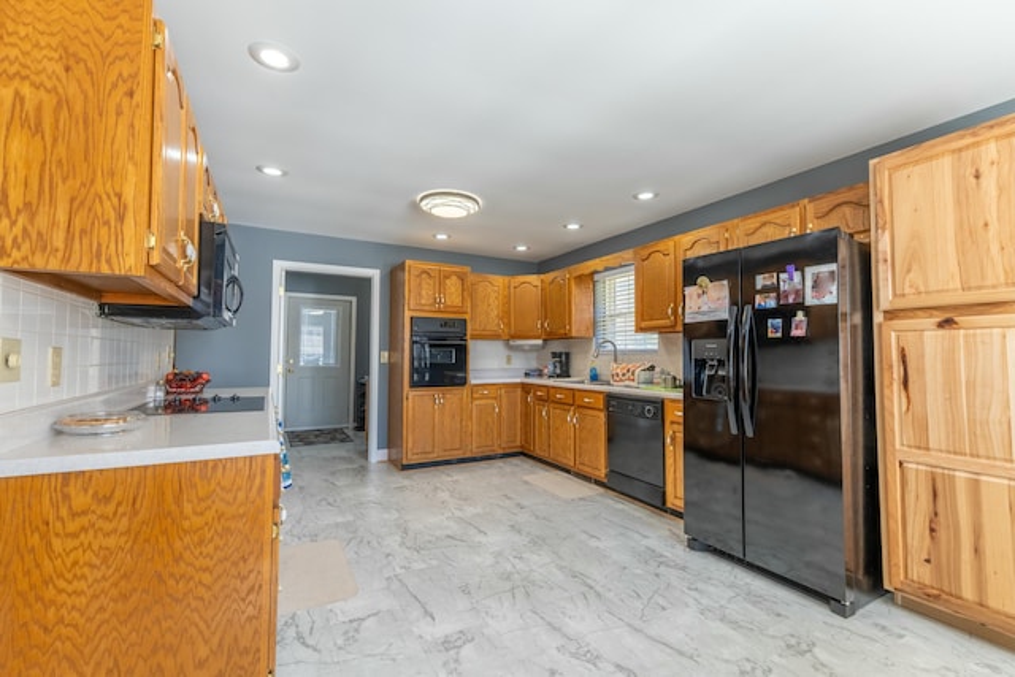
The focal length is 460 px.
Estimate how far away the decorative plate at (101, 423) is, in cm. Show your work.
Edges: (52, 425), (140, 422)
True size ≈ 26.8 cm
Apparent size = √((140 − 52)² + (425 − 422)²) = 88 px
Distance = focal length × true size / apparent size = 460 × 26.8 / 88 = 140.1 cm
